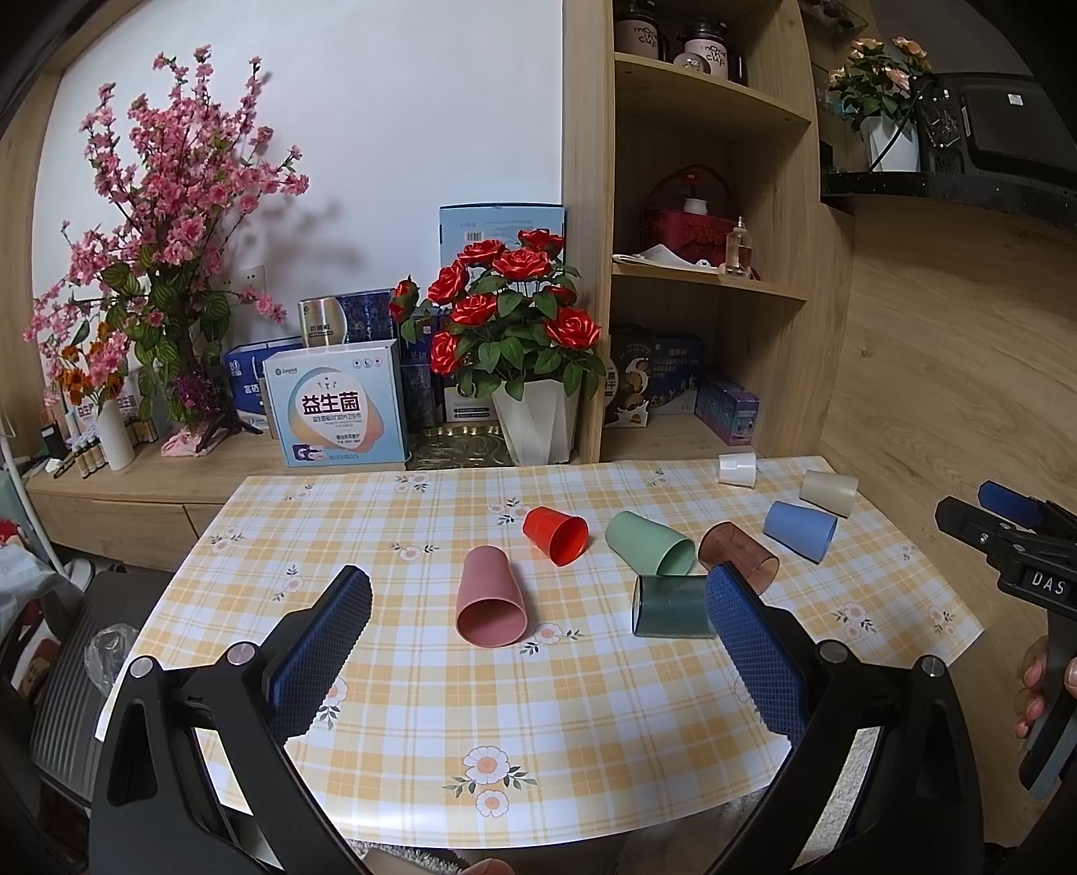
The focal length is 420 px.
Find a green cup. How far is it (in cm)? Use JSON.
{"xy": [648, 545], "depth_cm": 46.8}
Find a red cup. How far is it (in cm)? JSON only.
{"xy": [559, 533], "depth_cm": 54.4}
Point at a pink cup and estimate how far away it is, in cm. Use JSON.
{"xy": [491, 615], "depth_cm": 42.8}
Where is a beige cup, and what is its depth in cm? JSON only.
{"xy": [828, 490], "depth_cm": 59.6}
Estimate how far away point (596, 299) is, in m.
0.641
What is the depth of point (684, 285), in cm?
96.6
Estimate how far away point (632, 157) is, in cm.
79.4
